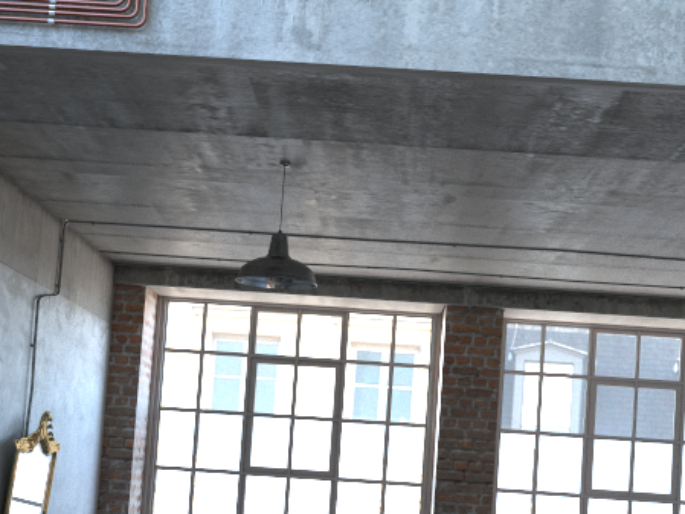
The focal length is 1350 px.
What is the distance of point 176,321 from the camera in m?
13.9

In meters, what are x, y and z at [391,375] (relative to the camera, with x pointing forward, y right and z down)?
(13.70, 0.50, 1.21)

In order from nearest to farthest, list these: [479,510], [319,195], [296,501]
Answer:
[319,195] → [479,510] → [296,501]

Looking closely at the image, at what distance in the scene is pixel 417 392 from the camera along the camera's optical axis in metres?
13.7

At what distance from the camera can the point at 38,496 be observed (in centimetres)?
1034

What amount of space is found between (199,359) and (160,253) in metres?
1.81

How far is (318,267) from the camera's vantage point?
12537 mm

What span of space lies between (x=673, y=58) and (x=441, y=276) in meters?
7.85

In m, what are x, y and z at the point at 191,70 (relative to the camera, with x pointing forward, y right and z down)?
(4.99, -0.55, -0.67)

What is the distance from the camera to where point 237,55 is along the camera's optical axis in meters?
4.81

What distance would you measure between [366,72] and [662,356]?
9.52m

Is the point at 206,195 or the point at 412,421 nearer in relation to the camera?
the point at 206,195

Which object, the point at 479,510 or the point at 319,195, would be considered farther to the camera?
the point at 479,510

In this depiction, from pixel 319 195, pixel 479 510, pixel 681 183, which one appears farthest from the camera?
pixel 479 510

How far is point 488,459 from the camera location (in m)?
12.8

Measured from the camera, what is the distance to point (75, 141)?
8247mm

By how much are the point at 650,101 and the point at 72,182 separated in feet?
17.7

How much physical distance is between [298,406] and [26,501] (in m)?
4.18

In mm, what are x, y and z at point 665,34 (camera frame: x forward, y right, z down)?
(4779, 1124, -769)

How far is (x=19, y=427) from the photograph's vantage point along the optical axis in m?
9.94

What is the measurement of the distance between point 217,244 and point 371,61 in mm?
6985

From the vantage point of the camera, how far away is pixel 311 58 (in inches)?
189

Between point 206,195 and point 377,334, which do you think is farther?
point 377,334
